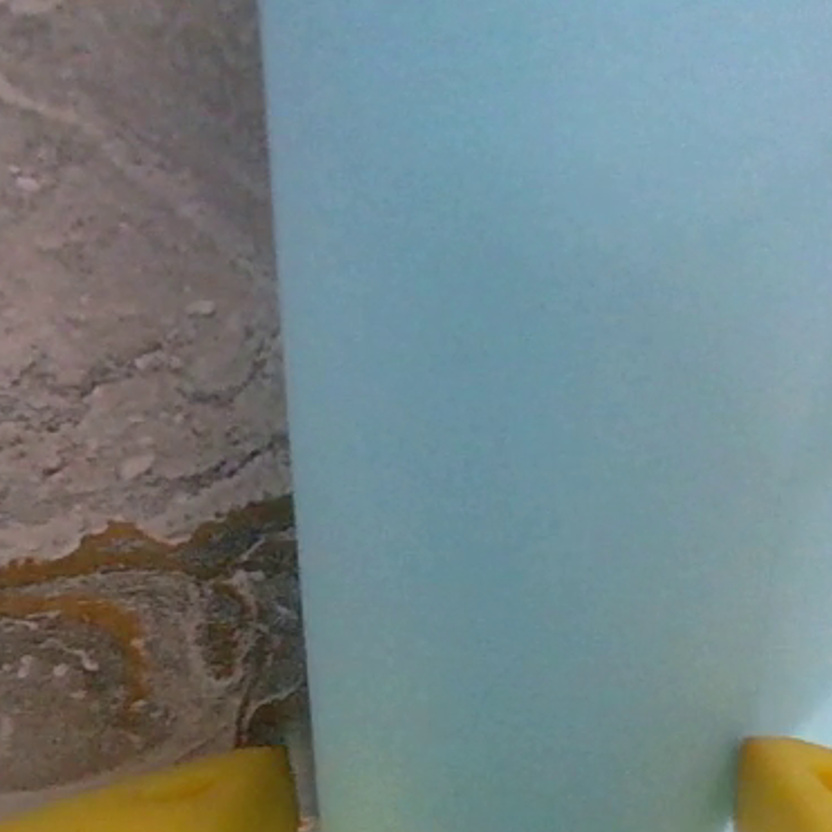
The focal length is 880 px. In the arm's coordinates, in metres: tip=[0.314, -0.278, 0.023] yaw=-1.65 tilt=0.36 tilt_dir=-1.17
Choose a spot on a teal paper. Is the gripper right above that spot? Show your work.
Teal paper: pixel (658, 205)
Where the gripper would land: (510, 789)
Error right in the picture ≈ 0.008 m
Error up in the picture ≈ 0.060 m
Picture right, in the arm's axes = (cos(yaw), sin(yaw)) = (cos(-1.65), sin(-1.65)) = (-0.079, -0.997)
Picture up, in the arm's axes = (-sin(yaw), cos(yaw)) = (0.997, -0.079)
Move = error right * picture right + error up * picture up = 0.008 * (-0.079, -0.997) + 0.060 * (0.997, -0.079) = (0.059, -0.013) m
Goal = tip + move = (0.314, -0.278) + (0.059, -0.013) = (0.373, -0.291) m
Length of the move = sqrt(0.059^2 + (-0.013)^2) = 0.060 m
Lined up (within 0.02 m)? 0.060 >= 0.02, so no
